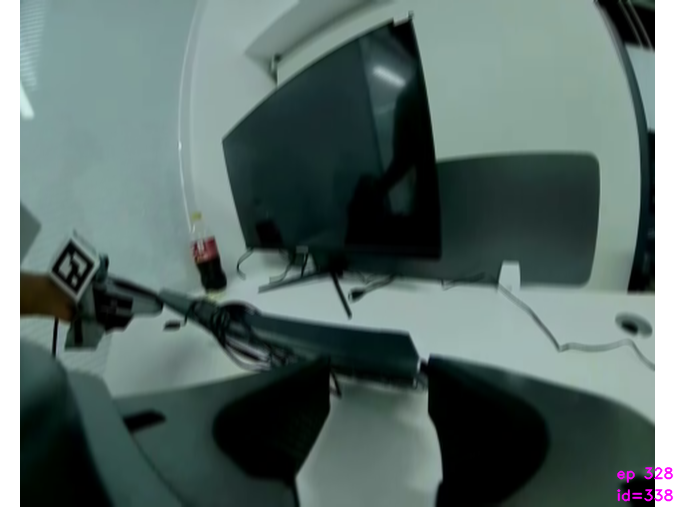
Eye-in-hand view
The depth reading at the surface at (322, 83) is 301 mm.
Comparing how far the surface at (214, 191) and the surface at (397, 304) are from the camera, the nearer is the surface at (397, 304).
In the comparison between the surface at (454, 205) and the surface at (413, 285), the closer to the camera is the surface at (454, 205).
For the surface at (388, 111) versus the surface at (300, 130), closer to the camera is the surface at (388, 111).
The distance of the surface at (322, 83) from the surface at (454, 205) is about 328 mm.
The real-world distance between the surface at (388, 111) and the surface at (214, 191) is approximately 760 mm.
